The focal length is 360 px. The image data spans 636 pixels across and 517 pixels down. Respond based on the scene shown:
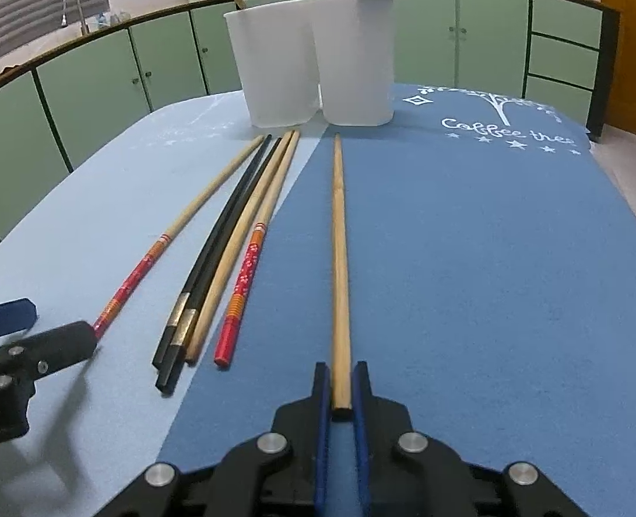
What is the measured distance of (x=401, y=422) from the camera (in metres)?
0.085

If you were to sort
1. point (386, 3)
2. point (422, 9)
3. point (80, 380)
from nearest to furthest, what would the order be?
point (80, 380)
point (386, 3)
point (422, 9)

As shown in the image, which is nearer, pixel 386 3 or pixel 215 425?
pixel 215 425

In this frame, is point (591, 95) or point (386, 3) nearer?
point (386, 3)

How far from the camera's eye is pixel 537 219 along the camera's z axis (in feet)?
0.601

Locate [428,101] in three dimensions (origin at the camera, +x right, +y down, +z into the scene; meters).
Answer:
(0.116, -0.171, 0.347)

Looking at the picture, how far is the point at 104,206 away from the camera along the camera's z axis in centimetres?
26.8

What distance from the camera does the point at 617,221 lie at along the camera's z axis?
17.6cm

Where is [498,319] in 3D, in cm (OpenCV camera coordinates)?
(7.7, 2.5, 13.6)

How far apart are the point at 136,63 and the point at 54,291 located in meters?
1.613

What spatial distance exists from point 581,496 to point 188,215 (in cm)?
25.4

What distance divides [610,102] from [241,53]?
250.3 centimetres

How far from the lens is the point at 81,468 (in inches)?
4.07

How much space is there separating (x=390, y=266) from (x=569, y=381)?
97 mm

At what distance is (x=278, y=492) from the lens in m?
0.062

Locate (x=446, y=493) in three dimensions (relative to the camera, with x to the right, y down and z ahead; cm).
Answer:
(2.4, 4.5, 5.5)

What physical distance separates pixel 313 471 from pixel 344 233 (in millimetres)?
132

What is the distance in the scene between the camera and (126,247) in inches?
8.35

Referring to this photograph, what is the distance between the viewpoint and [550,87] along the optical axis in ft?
4.541

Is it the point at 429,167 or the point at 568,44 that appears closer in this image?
the point at 429,167

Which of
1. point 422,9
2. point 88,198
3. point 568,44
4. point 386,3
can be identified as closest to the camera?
point 386,3

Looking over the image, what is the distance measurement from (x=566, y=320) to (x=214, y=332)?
0.516 ft

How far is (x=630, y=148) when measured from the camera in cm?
139.5
